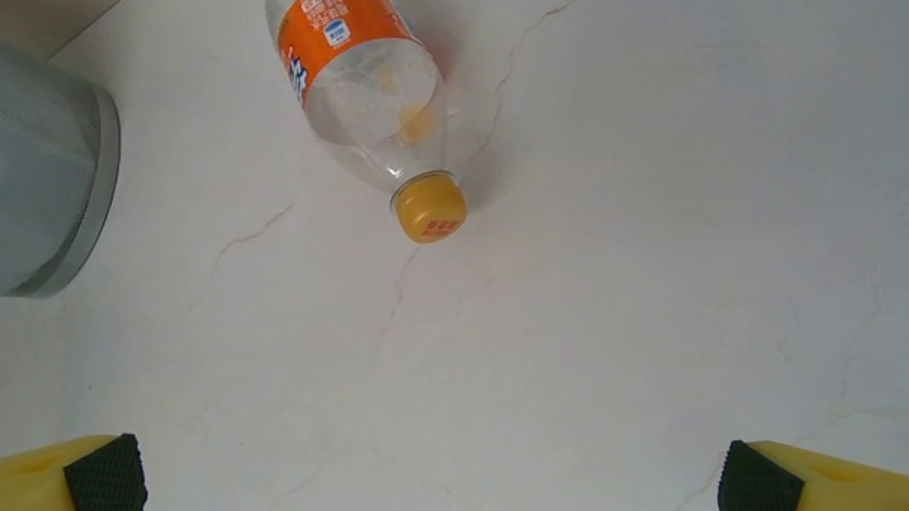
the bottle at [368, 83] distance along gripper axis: 8.1in
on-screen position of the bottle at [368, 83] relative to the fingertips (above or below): above
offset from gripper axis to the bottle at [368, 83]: left by 1.1in, up by 0.8in
